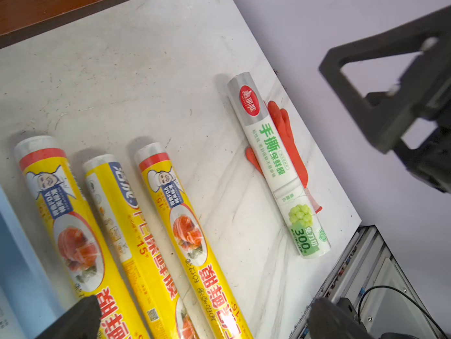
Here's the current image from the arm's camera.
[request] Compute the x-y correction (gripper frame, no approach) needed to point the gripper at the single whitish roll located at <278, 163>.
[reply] Right 11.2 centimeters and down 4.0 centimeters.
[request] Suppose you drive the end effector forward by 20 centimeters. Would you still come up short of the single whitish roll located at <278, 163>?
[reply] Yes.
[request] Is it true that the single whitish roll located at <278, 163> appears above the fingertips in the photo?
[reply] Yes.
